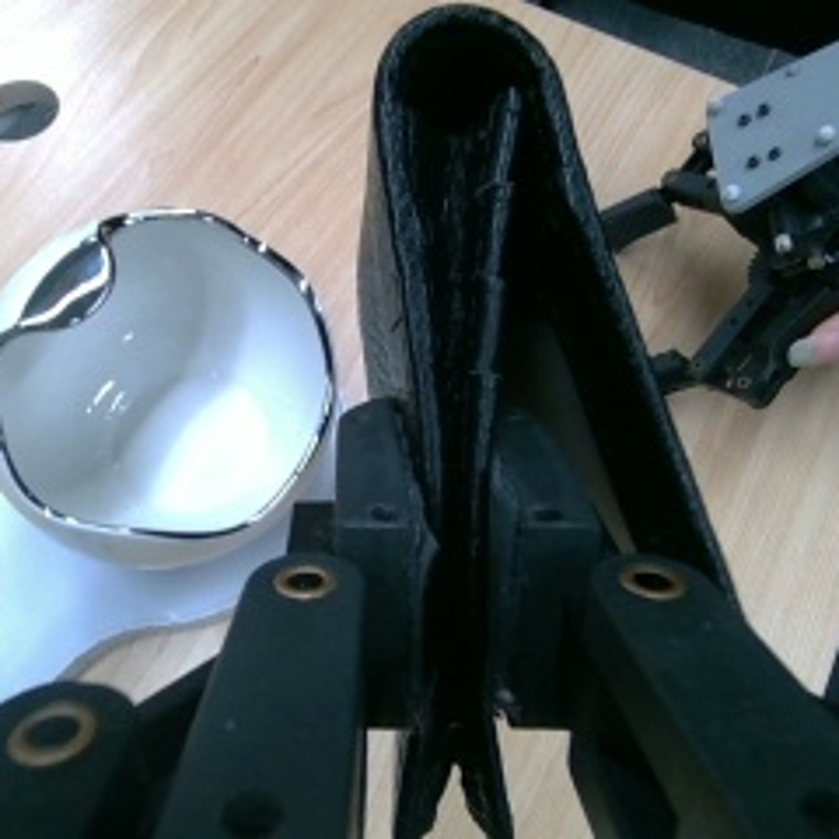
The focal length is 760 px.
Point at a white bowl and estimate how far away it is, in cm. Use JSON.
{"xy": [152, 379], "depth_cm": 34.9}
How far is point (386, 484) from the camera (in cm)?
8.6
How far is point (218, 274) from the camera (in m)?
0.317
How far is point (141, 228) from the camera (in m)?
0.283
